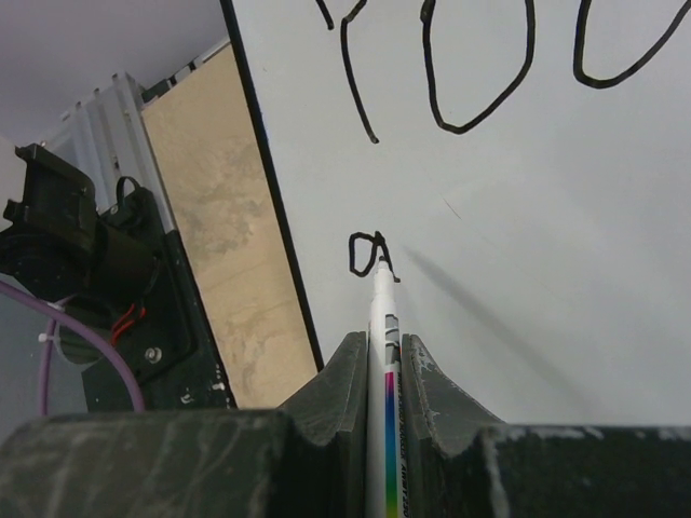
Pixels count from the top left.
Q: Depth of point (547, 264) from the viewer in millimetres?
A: 191 mm
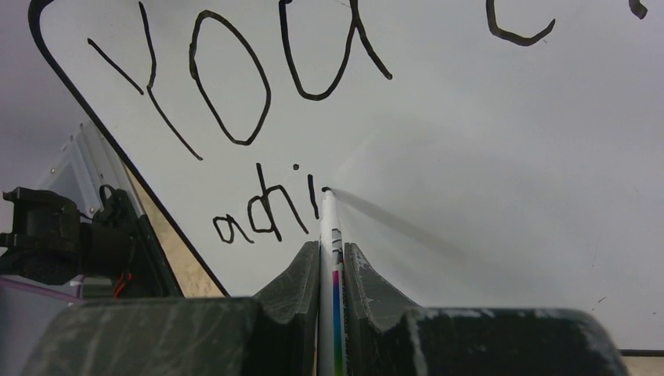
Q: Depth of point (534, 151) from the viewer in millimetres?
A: 154 mm
